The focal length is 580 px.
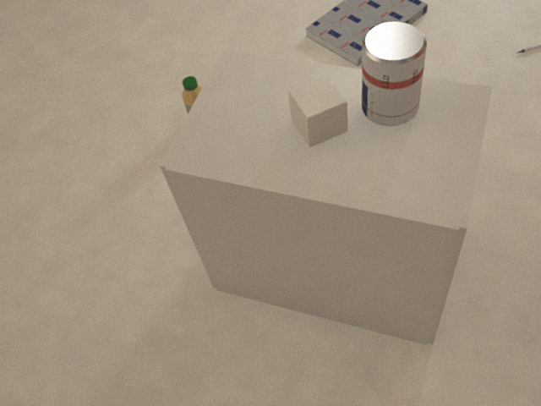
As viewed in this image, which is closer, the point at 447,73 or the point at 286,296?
the point at 286,296

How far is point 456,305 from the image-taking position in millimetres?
963

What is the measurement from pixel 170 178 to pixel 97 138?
1.931ft

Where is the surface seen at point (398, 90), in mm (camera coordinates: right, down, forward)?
(152, -134, 689)

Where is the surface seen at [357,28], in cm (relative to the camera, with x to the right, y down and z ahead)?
(20.2, -40.8, 135.6)

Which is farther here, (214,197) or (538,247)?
(538,247)

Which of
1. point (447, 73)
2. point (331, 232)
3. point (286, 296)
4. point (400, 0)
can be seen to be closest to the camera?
point (331, 232)

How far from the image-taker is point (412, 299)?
0.820 m

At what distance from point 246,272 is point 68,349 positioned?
34.9 cm

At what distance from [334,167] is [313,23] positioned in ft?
2.529

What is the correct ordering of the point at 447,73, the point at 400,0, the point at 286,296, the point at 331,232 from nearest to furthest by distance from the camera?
the point at 331,232 < the point at 286,296 < the point at 447,73 < the point at 400,0

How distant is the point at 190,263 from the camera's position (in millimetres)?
1071

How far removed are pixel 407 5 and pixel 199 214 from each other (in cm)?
85.6

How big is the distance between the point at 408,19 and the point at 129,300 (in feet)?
2.915

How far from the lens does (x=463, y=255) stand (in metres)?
1.014

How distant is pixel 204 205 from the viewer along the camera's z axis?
0.793 m

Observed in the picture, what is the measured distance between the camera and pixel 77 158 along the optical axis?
4.120 feet

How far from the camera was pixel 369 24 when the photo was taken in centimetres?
135.8

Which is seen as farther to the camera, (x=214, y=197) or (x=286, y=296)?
(x=286, y=296)

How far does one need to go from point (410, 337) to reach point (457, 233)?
1.049 ft

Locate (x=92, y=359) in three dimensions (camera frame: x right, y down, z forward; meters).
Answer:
(-0.302, 0.265, 0.986)

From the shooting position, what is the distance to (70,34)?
4.956ft

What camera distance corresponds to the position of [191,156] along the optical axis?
756 mm
